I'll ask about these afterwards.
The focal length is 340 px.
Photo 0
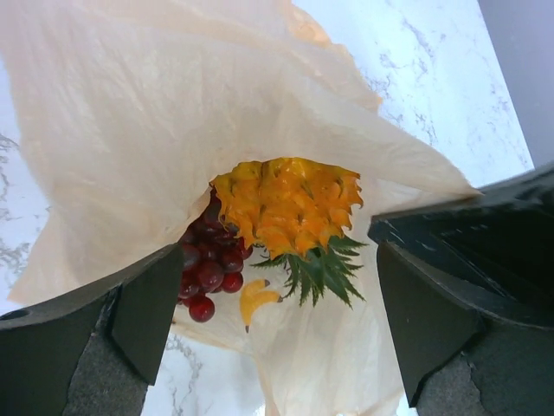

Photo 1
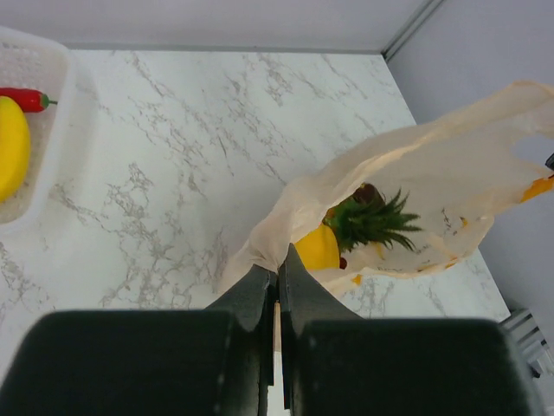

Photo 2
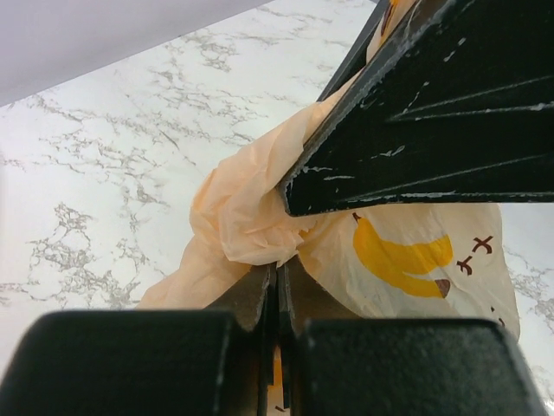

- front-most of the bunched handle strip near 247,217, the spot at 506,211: The bunched handle strip near 247,217
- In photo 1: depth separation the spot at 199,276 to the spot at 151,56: 10.5 cm
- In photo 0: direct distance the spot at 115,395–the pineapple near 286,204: 13.4 cm
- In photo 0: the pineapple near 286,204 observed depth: 20.2 cm
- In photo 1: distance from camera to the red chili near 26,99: 45.0 cm
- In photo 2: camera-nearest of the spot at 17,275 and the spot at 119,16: The spot at 17,275
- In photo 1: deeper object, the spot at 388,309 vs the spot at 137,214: The spot at 388,309
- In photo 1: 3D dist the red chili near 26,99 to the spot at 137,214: 20.8 cm
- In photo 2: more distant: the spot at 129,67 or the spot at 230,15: The spot at 230,15
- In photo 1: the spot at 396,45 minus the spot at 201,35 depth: 24.0 cm
